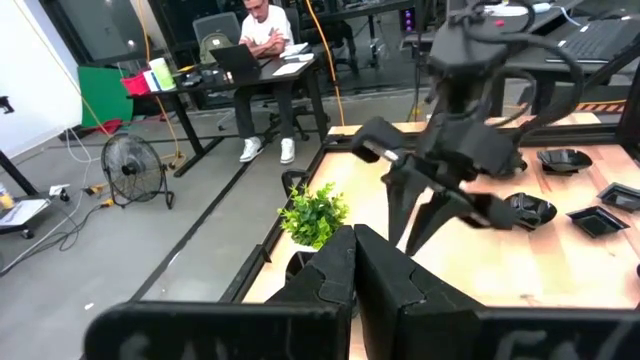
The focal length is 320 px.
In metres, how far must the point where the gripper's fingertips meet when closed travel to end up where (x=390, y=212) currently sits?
0.23

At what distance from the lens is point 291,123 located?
96.08 inches

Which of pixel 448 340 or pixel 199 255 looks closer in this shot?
pixel 448 340

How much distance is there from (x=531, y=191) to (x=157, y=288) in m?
1.72

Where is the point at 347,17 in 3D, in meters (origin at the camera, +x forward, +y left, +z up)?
(3.309, -0.253, 1.708)

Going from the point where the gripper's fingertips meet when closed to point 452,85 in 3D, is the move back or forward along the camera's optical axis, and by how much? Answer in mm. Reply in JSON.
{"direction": "forward", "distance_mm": 225}

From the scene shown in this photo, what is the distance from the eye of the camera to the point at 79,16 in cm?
353.9

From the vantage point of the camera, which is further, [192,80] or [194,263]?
[192,80]

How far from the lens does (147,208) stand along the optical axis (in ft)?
7.72

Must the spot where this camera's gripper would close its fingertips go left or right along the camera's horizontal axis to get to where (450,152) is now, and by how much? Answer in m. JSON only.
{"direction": "right", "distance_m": 0.114}

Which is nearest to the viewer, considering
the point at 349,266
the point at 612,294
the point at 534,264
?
the point at 349,266

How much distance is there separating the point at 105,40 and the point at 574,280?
4621 millimetres

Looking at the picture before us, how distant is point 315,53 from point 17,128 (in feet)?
11.32

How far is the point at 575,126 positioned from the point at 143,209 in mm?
2508

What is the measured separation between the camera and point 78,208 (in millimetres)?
2549

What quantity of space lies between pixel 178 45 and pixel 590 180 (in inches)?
152.89

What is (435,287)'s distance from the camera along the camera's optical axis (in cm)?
6.4

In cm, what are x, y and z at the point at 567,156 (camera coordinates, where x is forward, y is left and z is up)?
(66.7, -50.9, 5.7)

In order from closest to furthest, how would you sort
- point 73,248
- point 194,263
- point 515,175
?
point 515,175 < point 194,263 < point 73,248

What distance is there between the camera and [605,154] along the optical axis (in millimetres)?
700

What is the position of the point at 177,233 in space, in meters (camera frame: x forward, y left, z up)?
(2.022, 0.912, -0.312)

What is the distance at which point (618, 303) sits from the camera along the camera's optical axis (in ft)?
1.45

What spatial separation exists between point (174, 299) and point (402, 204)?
5.211ft

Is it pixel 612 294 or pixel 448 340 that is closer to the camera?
pixel 448 340

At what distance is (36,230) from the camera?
93.99 inches

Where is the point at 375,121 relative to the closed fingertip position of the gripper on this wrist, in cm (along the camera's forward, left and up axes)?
(22.7, -4.5, 8.4)

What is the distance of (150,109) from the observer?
4.10 metres
